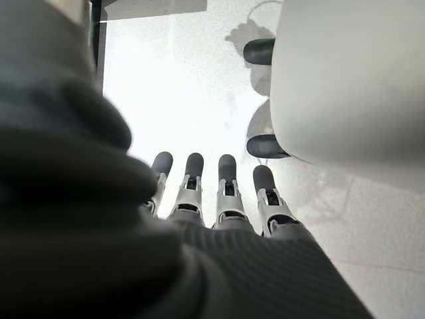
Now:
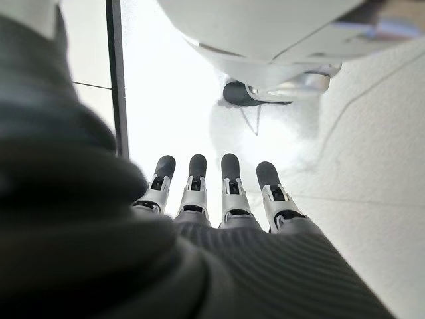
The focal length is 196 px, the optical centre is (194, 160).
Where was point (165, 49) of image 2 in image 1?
[142, 108]
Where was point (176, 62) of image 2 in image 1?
[150, 119]
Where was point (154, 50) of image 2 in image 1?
[133, 108]
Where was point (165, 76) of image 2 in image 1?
[141, 129]
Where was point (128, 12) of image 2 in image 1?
[112, 78]
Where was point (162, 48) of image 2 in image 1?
[139, 107]
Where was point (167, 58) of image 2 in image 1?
[143, 115]
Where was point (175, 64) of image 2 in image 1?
[150, 120]
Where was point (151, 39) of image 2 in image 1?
[131, 100]
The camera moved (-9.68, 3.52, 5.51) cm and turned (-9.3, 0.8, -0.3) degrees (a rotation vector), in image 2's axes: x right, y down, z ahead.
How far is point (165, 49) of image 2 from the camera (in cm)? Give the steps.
In image 1: (142, 108)
Lens distortion: small
With the camera's turn undone = (142, 108) rotated by (9.3, -0.8, 0.3) degrees = (136, 71)
Shift in x = 136 - 165 = -29 px
Pixels from centre = 136 - 194 = -58 px
Depth = (focal length * move right - pixels from centre * move ahead) / shift = (196 * (-9.68) - (-58) * 5.51) / (-29) = (-1897.28 - (-319.58)) / (-29) = -1577.7 / (-29) = 54.4 cm
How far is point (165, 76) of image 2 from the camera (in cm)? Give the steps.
In image 1: (141, 129)
Lens distortion: small
With the camera's turn undone = (141, 129) rotated by (9.3, -0.8, 0.3) degrees = (136, 95)
Shift in x = 136 - 165 = -29 px
Pixels from centre = 136 - 194 = -58 px
Depth = (focal length * move right - pixels from centre * move ahead) / shift = (196 * (-9.68) - (-58) * 5.51) / (-29) = (-1897.28 - (-319.58)) / (-29) = -1577.7 / (-29) = 54.4 cm
